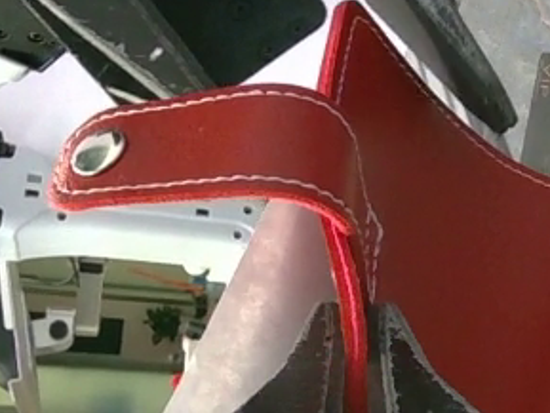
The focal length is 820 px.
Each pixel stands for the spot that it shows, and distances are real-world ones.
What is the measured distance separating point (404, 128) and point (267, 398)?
0.087m

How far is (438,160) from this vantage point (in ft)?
0.577

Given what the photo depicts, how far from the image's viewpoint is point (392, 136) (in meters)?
0.169

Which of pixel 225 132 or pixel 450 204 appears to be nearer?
pixel 225 132

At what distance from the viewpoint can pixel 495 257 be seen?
186 mm

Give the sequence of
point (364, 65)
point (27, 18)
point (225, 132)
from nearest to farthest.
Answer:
1. point (225, 132)
2. point (364, 65)
3. point (27, 18)

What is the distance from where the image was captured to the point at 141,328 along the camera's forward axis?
569.0 cm

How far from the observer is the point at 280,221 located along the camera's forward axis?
0.595ft

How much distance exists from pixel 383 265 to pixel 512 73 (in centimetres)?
47.4

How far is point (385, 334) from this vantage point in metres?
0.121

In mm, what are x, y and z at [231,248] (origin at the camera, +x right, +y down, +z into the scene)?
(-27, 27, 538)

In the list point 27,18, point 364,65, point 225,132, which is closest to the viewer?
point 225,132

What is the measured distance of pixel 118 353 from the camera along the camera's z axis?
5.607 meters

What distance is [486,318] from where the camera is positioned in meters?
0.182

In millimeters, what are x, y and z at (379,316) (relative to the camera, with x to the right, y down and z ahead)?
(17, 18, 130)

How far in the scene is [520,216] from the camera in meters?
0.190

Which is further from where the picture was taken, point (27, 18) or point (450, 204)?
point (27, 18)

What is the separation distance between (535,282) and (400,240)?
0.140ft

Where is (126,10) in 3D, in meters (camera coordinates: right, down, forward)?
(-0.030, -0.041, 0.177)

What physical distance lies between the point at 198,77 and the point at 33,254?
0.395 m

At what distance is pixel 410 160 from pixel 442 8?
0.104 feet

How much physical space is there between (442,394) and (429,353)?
78mm
